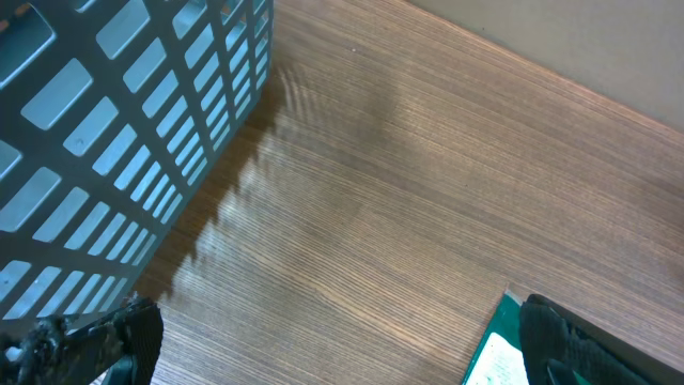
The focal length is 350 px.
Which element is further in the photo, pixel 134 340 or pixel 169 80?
pixel 169 80

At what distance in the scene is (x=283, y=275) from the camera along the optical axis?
31.6cm

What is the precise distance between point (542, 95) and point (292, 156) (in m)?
0.318

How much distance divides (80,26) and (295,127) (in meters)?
0.253

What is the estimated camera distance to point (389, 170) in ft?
1.201

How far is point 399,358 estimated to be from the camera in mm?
302

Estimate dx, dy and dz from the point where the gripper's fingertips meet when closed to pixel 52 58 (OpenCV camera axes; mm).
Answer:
(-98, -80, 22)

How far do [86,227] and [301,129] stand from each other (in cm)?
23.1

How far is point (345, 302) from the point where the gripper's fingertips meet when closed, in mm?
228

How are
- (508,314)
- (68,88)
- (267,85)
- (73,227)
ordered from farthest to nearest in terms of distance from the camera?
(267,85) → (508,314) → (73,227) → (68,88)

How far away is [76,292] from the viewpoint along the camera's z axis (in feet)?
0.637

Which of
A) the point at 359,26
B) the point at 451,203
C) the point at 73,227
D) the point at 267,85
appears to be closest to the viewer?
the point at 73,227

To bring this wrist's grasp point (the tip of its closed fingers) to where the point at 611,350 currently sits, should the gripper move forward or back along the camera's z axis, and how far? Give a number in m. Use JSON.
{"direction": "back", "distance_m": 0.028}

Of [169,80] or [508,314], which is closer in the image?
[169,80]

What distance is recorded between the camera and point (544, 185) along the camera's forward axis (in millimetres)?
382

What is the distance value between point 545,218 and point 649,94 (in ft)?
0.715

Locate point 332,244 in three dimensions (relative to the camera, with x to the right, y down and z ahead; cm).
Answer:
(-1.0, 4.9, 33.1)

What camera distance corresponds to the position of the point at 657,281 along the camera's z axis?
0.357m

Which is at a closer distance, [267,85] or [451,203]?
[451,203]

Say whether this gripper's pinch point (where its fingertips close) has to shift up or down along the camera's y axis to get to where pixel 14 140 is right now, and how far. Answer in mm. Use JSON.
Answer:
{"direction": "up", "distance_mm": 52}

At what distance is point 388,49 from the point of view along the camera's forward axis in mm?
424

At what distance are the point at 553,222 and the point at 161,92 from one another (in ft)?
1.242

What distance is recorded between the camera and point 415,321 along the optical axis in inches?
12.41

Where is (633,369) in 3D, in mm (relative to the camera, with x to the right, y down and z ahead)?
(53, 32, 63)

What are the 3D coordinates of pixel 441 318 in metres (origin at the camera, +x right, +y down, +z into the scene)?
(0.091, 0.115, 0.319)

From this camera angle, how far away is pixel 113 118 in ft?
0.513

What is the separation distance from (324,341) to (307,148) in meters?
0.188
